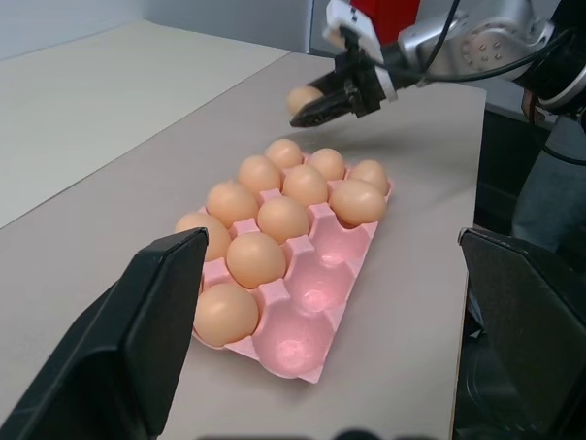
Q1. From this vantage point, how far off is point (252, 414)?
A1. ~21.6 centimetres

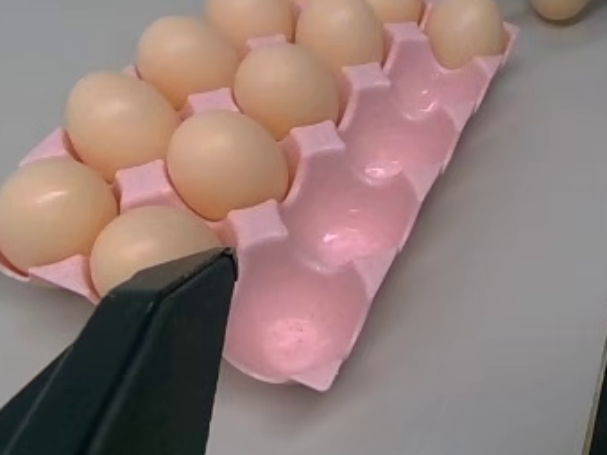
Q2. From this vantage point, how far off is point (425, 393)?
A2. ~23.0 centimetres

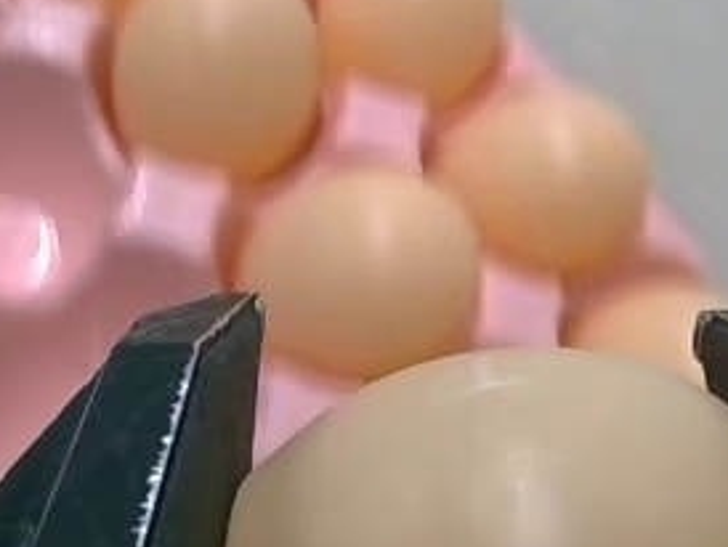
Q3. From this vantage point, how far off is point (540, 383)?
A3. ~8.3 centimetres

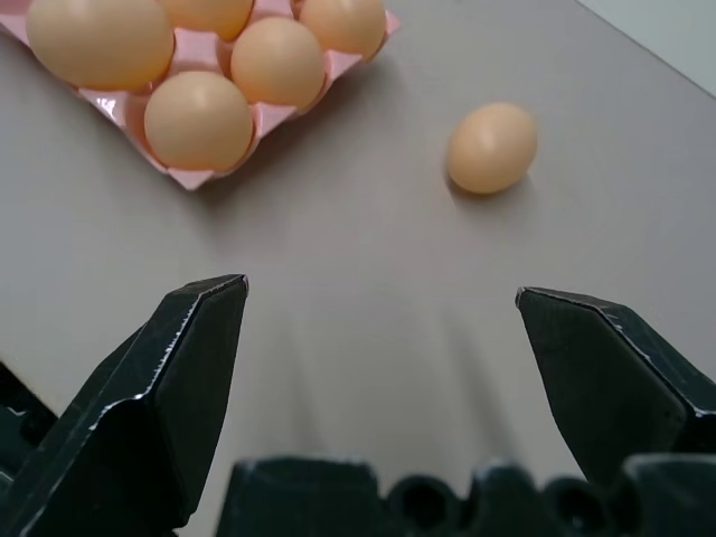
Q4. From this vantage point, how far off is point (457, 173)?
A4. ~21.0 centimetres

